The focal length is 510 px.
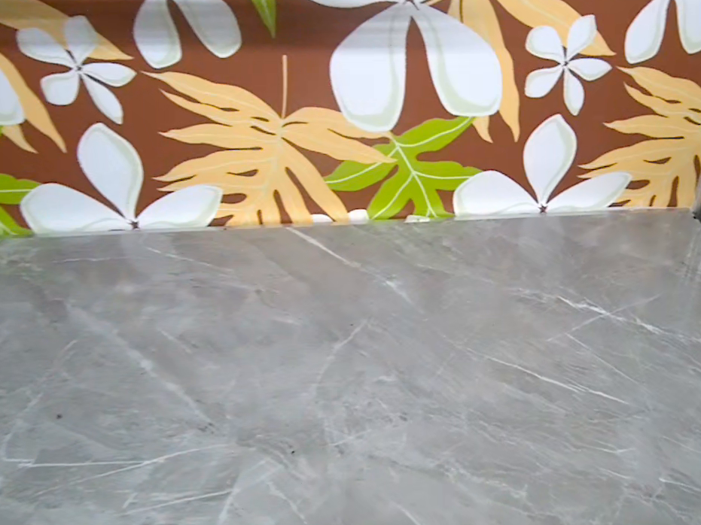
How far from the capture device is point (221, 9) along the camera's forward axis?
57.4cm

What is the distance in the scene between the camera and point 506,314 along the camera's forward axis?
0.461 metres

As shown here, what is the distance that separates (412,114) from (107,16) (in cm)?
30.2

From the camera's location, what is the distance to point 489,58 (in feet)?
1.804

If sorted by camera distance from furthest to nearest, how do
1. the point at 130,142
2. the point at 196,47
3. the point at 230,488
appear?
the point at 130,142 > the point at 196,47 > the point at 230,488

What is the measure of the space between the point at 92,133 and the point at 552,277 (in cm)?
52.0

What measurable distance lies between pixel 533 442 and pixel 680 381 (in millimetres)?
140

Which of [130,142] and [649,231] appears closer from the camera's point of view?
[649,231]

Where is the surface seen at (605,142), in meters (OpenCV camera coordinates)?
(0.309, -0.139, 0.573)

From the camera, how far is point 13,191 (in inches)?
28.18

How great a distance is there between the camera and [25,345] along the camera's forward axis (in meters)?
0.534

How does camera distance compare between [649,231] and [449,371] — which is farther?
[649,231]

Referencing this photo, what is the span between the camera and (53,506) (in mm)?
388

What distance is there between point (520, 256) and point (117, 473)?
392 mm

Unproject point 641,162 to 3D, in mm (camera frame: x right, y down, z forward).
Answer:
(361, -120, 576)

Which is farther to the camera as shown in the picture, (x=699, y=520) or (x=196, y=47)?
(x=196, y=47)

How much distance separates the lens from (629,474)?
30.8 cm

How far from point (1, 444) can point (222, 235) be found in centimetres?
27.7

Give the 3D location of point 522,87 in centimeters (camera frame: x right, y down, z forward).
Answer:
(19.6, -18.5, 55.9)

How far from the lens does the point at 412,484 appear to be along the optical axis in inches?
13.38

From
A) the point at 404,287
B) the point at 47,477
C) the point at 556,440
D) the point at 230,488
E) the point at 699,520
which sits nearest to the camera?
the point at 699,520

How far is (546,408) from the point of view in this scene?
1.200 feet

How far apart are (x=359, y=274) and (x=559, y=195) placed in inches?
10.94
